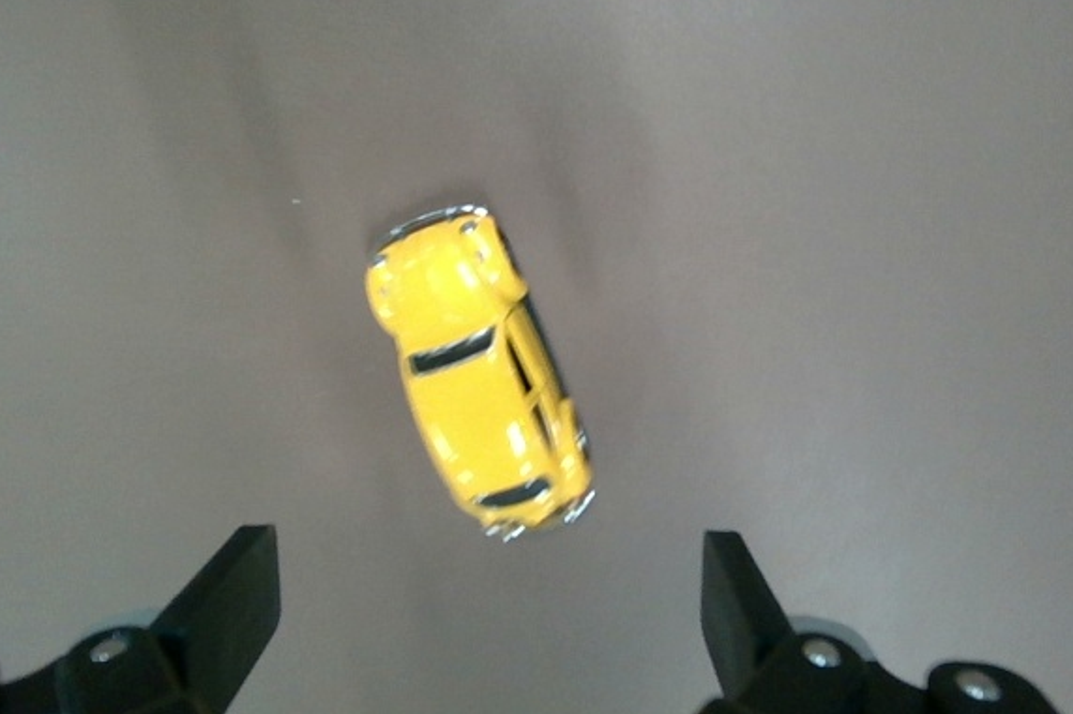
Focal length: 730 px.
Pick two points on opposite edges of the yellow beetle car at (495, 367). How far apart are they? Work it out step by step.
Actual span ≈ 5.0 cm
Endpoints: (409, 402), (548, 347)
Apparent span = sqrt((548 - 409)^2 + (402 - 347)^2) = 149 px
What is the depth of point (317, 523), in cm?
26.9
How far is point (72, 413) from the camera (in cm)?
26.9
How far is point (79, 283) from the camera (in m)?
0.259
